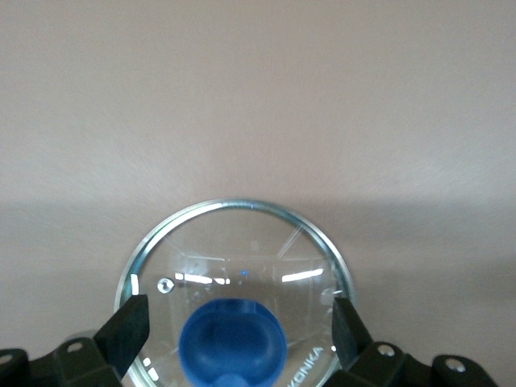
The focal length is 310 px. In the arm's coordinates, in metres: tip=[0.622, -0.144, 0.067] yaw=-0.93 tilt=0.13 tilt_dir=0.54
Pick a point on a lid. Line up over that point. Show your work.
Lid: pixel (243, 249)
Where the gripper would land: (242, 304)
Offset right in the image ≈ -0.001 m
Offset up in the image ≈ 0.027 m
Image right, in the arm's axes = (cos(yaw), sin(yaw)) = (cos(-0.93), sin(-0.93)) = (0.598, -0.802)
Image up, in the arm's axes = (-sin(yaw), cos(yaw)) = (0.802, 0.598)
Move = offset right · image right + offset up · image up = -0.001 · (0.598, -0.802) + 0.027 · (0.802, 0.598) = (0.021, 0.017) m
New position = tip + move = (0.622, -0.144) + (0.021, 0.017) = (0.643, -0.127) m
Distance to move = √(0.021² + 0.017²) = 0.027 m
Lined up already (within 0.02 m)? 0.027 ≥ 0.02, so no
